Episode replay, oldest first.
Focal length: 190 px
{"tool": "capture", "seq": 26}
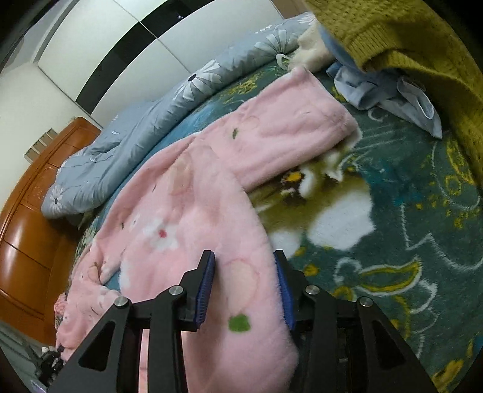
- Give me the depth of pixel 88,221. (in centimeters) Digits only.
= 76.9
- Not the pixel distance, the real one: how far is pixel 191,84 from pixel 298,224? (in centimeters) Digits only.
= 53.6
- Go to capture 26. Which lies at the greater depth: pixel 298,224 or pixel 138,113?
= pixel 138,113
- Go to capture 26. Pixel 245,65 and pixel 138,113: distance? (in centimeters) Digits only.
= 105.2
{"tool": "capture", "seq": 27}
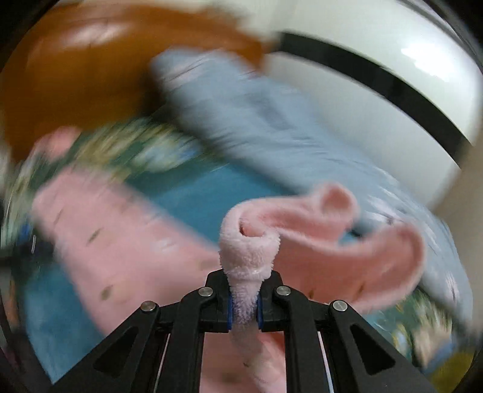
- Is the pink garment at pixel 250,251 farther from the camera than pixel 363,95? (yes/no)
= No
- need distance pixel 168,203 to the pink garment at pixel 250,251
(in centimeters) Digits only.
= 36.1
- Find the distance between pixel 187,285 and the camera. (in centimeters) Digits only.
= 23.7
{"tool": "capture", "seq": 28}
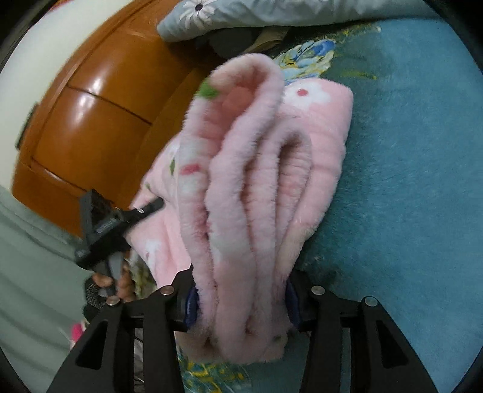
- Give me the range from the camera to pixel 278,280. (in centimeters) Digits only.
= 8.3
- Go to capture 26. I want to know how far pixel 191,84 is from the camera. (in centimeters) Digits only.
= 45.6
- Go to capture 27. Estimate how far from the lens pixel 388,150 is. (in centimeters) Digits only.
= 121.3
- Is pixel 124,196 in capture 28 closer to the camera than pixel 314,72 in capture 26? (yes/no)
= No
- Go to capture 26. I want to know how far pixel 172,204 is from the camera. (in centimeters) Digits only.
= 23.1
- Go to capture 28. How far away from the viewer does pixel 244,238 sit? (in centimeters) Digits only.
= 7.2
